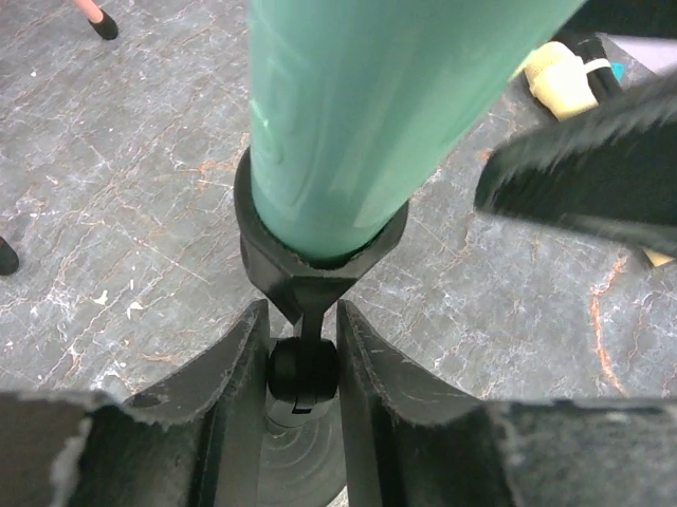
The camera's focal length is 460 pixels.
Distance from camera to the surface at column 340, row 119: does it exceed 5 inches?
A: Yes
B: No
B
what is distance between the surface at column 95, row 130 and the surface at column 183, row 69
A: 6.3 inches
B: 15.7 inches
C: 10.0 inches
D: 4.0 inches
D
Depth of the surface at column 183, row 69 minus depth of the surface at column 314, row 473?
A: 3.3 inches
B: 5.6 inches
B
